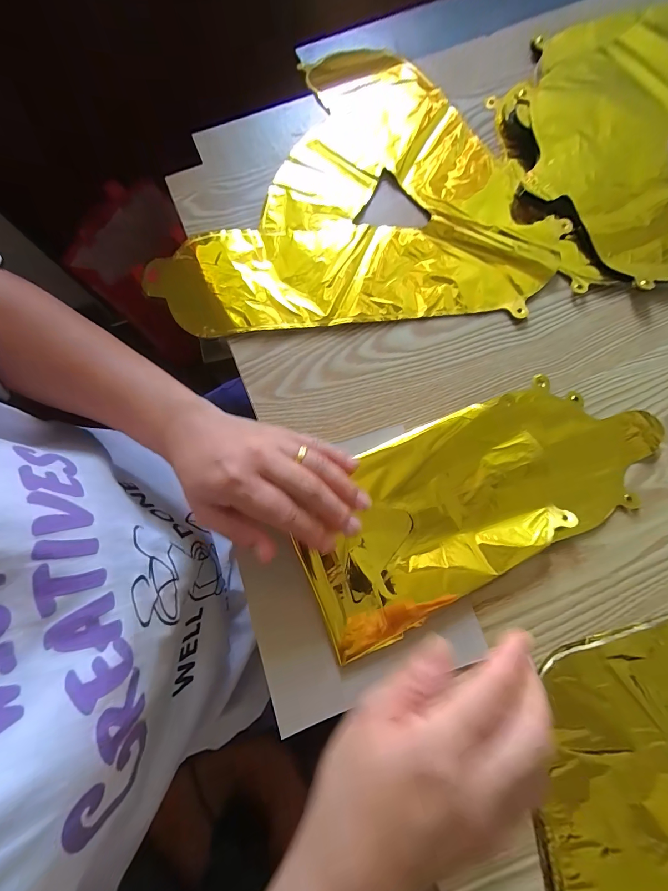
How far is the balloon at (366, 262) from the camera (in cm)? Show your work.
Edge pixels: (146, 268), (559, 268)
Physical size ≈ 41.5 cm
Size in pixels = 559 - 146 = 413 px
Focal length ≈ 350 px
Depth = focal length × physical size / size in pixels = 350 × 41.5 / 413 = 35.2 cm
